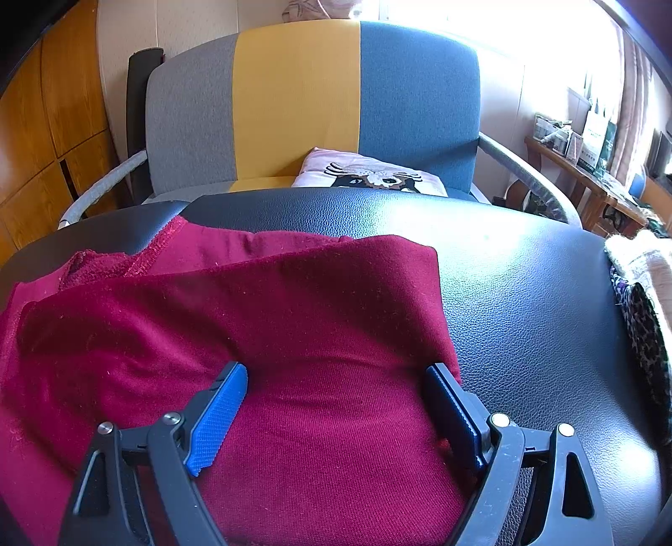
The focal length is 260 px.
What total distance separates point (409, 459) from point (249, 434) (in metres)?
0.068

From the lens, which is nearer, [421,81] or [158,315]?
[158,315]

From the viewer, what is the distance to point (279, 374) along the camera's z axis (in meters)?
0.115

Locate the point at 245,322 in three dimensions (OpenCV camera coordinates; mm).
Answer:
(-43, 15, 117)

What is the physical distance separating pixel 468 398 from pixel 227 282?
12.0cm

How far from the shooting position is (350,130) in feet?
2.067

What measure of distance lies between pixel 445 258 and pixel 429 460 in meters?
0.145

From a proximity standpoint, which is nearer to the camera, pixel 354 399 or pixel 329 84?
pixel 354 399

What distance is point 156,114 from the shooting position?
56.4cm

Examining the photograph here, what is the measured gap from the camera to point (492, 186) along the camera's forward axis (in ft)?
3.241

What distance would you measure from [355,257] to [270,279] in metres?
0.042

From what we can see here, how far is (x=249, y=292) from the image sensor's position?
0.120 m

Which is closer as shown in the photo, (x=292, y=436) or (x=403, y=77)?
(x=292, y=436)

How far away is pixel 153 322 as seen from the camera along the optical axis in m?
0.115

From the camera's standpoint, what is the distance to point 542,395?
10.7 cm

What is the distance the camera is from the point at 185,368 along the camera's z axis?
10.8 cm

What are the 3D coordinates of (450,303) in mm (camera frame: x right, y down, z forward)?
(74, 7, 155)
